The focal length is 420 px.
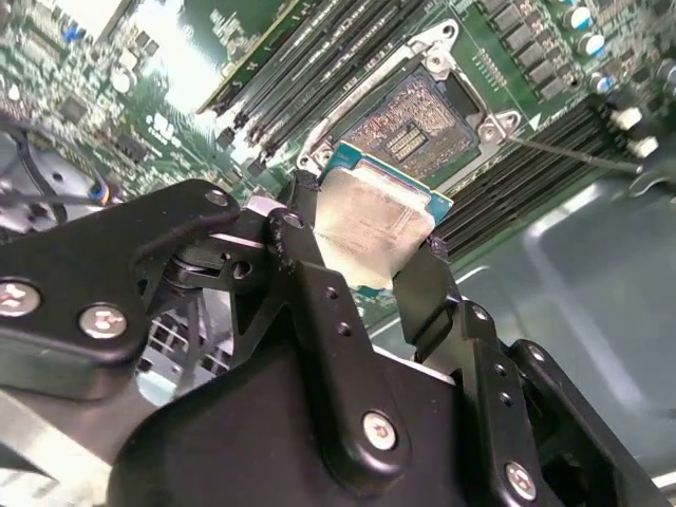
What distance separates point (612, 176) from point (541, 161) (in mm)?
42

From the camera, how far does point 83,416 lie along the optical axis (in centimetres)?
5.7

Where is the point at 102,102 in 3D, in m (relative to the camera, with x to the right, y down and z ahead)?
(-0.119, -0.076, 0.211)

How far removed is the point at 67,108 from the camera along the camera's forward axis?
0.21 meters

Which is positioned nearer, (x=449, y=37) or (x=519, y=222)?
(x=449, y=37)

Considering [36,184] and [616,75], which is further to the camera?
[36,184]

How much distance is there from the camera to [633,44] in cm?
19.4

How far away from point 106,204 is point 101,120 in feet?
0.15

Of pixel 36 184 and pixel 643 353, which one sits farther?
pixel 36 184

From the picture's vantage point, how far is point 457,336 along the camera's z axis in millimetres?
109

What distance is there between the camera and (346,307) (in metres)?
0.09

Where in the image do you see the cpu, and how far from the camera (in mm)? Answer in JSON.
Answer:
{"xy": [364, 218], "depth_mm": 143}

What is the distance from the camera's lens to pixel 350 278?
0.509 feet

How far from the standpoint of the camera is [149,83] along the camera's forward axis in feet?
0.68

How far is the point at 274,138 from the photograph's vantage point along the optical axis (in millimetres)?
220

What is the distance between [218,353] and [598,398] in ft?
0.81

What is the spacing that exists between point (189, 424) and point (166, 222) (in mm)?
45

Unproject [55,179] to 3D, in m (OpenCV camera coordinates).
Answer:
(-0.169, -0.044, 0.250)
